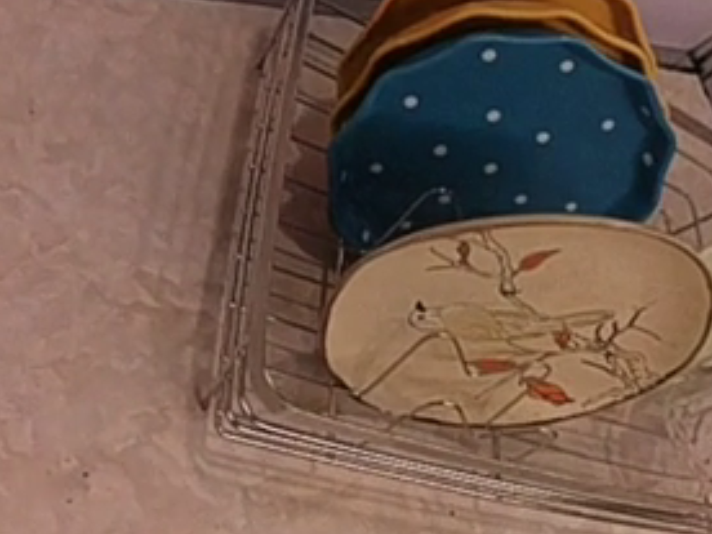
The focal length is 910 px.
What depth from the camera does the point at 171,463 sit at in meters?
0.438

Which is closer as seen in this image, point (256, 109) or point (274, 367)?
point (274, 367)

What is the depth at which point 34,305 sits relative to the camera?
434 millimetres

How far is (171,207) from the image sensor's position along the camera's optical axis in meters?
0.502

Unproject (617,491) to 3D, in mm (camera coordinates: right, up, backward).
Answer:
(166, -149, -568)

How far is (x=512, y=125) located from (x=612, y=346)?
0.132 meters

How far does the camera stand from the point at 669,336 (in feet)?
1.498

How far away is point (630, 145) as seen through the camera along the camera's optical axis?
495mm

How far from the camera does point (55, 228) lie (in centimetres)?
45.8

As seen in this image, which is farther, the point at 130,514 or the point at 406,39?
the point at 406,39

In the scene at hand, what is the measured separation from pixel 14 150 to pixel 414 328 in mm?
228

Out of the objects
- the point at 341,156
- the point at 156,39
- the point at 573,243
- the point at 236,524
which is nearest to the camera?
the point at 573,243

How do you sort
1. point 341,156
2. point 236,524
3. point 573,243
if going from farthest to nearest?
point 341,156
point 236,524
point 573,243

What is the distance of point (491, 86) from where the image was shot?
464 millimetres

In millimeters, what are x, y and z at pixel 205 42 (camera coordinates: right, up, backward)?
(-99, 140, -565)

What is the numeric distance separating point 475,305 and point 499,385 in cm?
7.7

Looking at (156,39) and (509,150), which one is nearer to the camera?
(509,150)

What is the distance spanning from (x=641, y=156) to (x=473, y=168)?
0.097 meters

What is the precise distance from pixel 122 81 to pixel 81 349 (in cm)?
16.7

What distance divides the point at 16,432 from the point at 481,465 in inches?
10.65

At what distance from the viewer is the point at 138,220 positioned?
0.487 metres

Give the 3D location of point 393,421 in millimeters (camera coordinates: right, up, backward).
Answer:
(20, -89, -521)

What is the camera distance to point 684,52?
3.175ft
